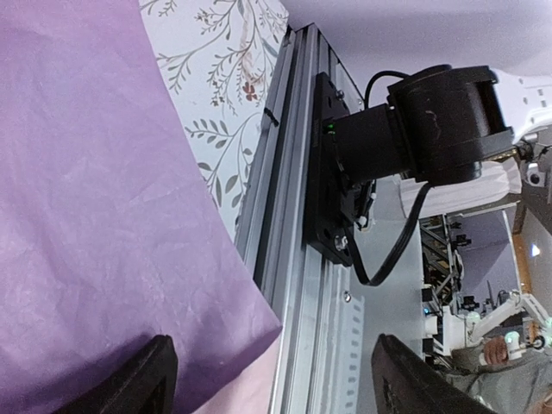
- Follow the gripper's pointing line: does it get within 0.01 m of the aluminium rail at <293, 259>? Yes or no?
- no
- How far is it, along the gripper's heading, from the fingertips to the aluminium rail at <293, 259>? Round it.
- 0.09 m
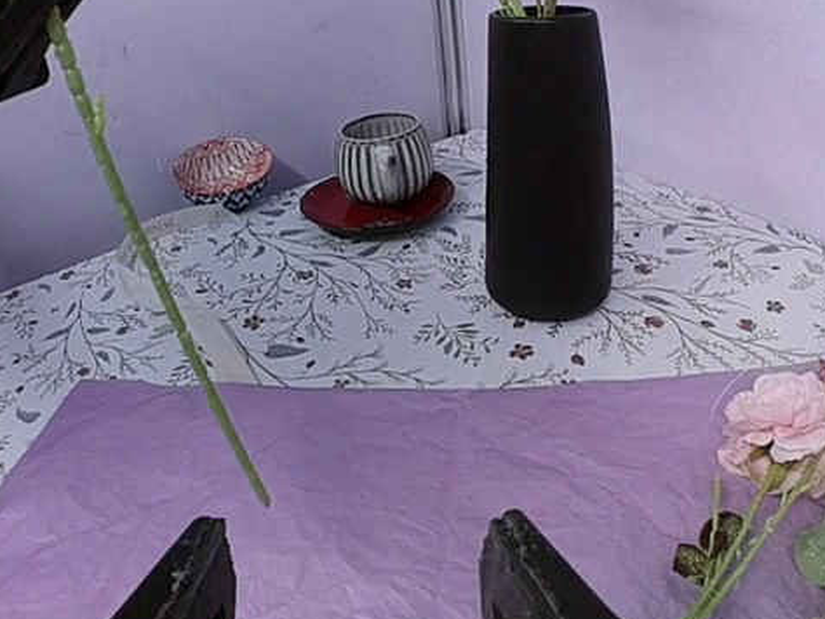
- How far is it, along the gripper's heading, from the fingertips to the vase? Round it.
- 0.28 m
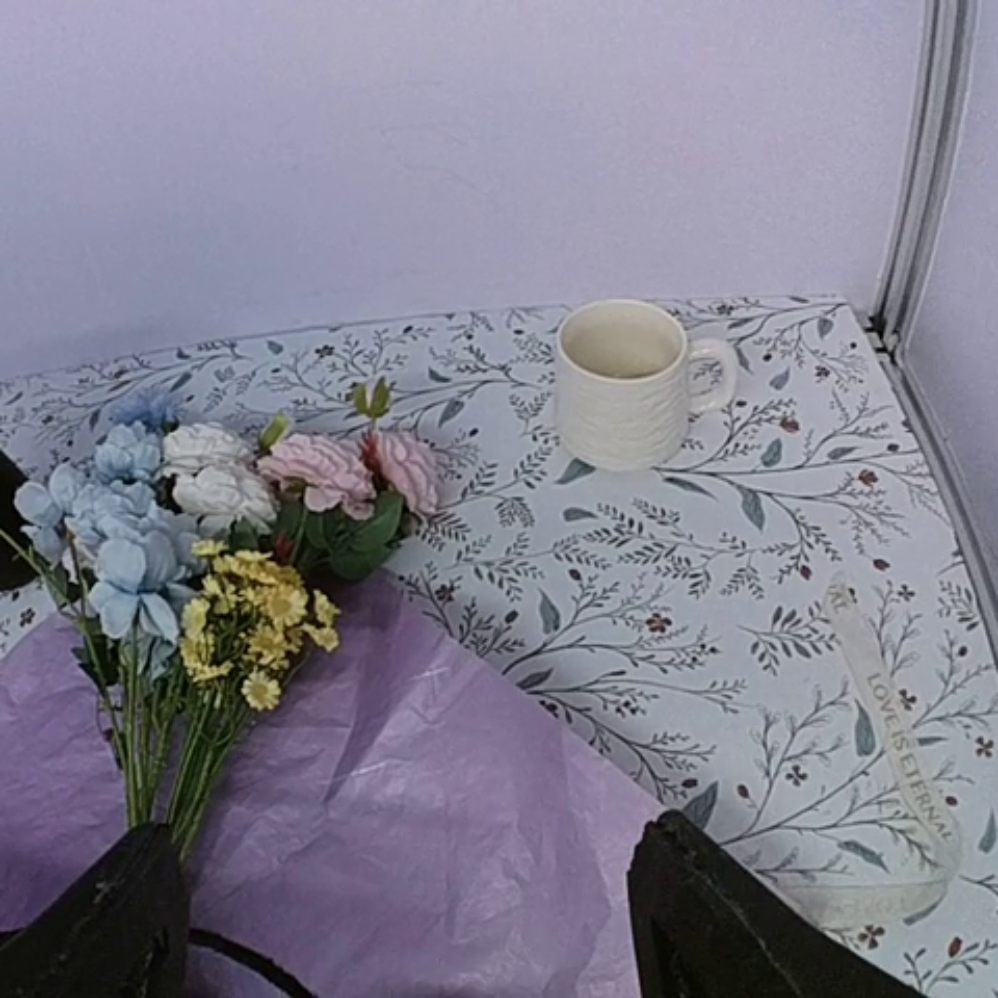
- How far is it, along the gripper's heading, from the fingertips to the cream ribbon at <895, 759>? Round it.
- 0.16 m
